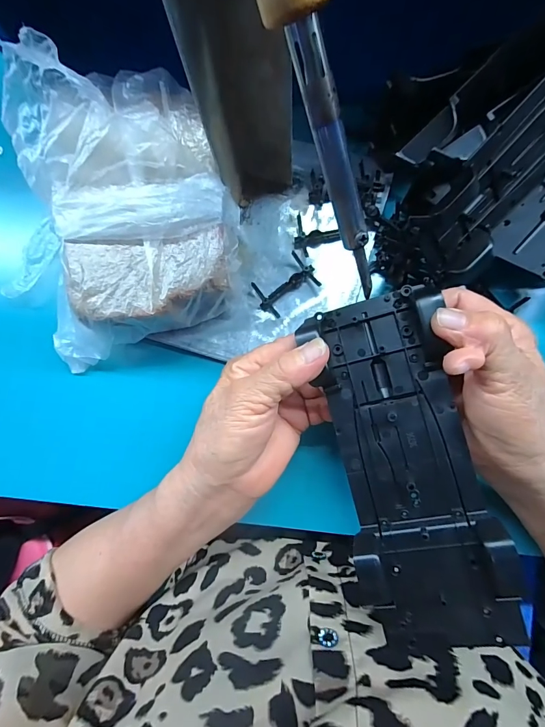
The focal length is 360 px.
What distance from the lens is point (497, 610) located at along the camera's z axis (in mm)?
191

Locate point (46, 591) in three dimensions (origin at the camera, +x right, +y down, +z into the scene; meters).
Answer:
(-0.150, 0.152, 0.241)

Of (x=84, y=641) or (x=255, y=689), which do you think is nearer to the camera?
(x=255, y=689)

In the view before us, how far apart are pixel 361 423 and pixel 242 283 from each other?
153 mm

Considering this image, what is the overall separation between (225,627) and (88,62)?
17.27 inches

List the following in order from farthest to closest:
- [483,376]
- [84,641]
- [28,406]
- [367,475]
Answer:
[28,406], [84,641], [367,475], [483,376]

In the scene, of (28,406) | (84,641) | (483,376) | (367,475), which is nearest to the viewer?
(483,376)

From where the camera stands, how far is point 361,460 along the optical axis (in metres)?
0.215

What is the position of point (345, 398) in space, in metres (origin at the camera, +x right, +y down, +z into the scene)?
(0.044, 0.021, 0.219)

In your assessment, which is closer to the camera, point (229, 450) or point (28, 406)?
point (229, 450)

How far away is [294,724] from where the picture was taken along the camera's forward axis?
185 mm

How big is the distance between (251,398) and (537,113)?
247mm

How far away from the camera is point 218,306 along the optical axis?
27.8 centimetres

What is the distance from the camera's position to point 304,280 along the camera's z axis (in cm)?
29.4

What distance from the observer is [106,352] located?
0.283 meters

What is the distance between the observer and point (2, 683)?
0.670 feet

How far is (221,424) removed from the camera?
203mm

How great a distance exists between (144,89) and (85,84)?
0.054 metres

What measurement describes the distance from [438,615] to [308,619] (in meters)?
0.081

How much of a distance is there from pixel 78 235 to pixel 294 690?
1.001 feet

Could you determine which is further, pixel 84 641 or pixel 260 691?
pixel 84 641

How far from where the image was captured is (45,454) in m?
0.673

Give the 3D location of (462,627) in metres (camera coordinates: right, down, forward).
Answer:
(0.103, 0.144, 0.198)
